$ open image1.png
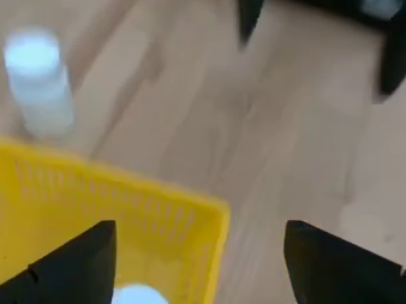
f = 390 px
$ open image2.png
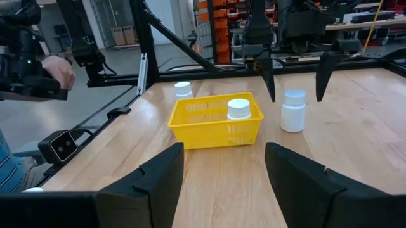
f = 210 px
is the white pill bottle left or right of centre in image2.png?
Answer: right
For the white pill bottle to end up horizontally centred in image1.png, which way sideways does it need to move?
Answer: right
